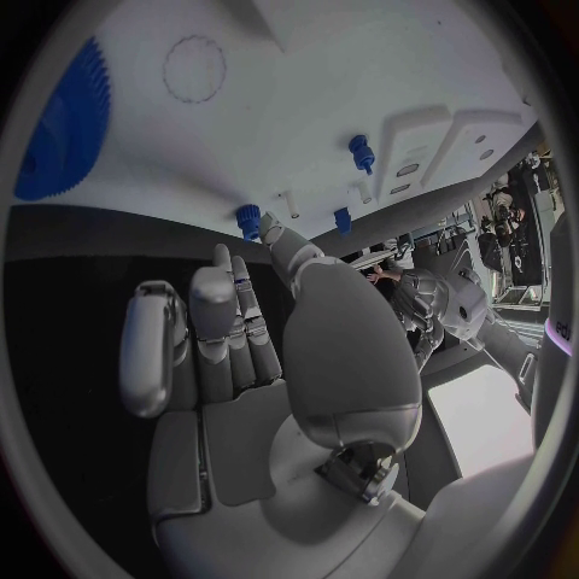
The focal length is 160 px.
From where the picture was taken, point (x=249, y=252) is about 27.7 cm away.
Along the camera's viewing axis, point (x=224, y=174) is 8.7 cm out.
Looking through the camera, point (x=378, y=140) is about 8.5 cm away.
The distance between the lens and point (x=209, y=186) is 9.2 cm.
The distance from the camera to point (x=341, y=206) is 18.0 cm.
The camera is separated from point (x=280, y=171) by 10.1 cm.
